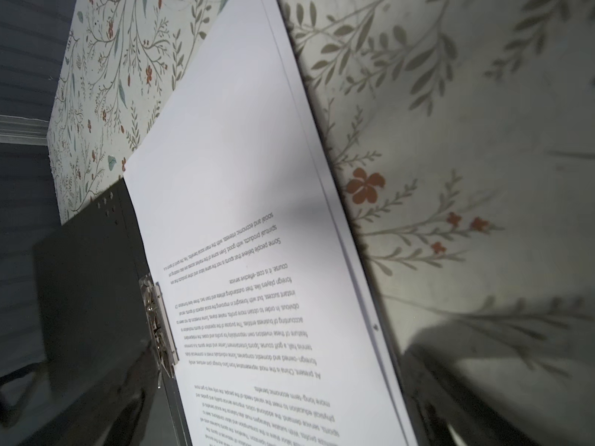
Depth check: which is nearer the camera, pixel 84,413 or pixel 191,356? Pixel 84,413
From where the camera is, is pixel 156,17 the more distant one compared to pixel 299,427? Yes
What's the 3D distance pixel 541,141 to pixel 84,413? Roughly is fine. 13 centimeters
What is the distance between the camera and pixel 541,141? Roughly is fine. 7 centimeters
Guess how far pixel 309,275 is from the lens. Roughly is fine. 12 centimeters
what is distance of pixel 94,231 to the camera
Roughly is fine. 29 centimeters
